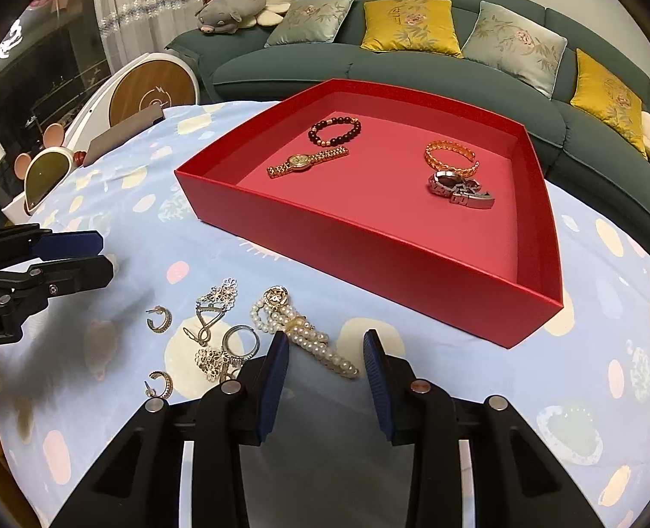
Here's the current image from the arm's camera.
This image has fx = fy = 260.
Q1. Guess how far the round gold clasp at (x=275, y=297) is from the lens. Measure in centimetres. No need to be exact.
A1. 15 centimetres

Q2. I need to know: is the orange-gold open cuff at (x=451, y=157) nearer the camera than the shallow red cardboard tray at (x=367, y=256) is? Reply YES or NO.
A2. NO

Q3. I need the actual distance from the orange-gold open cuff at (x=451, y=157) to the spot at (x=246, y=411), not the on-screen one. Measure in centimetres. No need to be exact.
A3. 27 centimetres

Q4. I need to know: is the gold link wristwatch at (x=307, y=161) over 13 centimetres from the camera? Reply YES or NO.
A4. YES

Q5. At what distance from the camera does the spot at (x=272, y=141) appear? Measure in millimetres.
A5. 236 millimetres

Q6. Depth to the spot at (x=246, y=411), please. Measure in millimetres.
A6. 69 millimetres

